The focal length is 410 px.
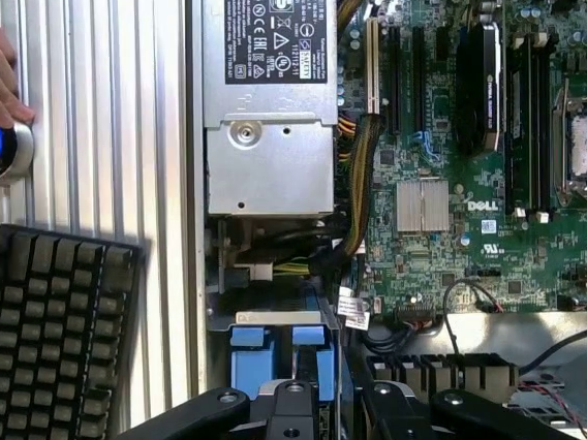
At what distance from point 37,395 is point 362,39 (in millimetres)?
407

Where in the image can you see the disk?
(251, 372)

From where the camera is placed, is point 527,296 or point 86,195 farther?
point 86,195

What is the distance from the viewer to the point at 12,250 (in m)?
0.341

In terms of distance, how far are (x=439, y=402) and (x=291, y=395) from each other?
0.037 metres

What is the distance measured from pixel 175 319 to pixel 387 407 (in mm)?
312

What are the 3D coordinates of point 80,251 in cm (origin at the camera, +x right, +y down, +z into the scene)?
(-17.7, 2.6, 33.8)

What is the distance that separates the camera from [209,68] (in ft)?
0.667

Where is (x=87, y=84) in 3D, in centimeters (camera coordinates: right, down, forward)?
(-19.0, -12.5, 37.8)

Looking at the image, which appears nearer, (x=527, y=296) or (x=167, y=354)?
(x=527, y=296)

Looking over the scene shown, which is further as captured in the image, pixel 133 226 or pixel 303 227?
pixel 133 226

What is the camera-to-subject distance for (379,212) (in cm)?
35.0

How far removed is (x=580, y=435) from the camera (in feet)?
0.857

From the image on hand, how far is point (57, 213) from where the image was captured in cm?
37.6

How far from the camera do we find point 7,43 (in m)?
0.363

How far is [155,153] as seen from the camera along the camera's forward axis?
1.234 feet

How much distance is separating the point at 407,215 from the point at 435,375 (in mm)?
131

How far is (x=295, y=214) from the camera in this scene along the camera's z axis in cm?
20.5
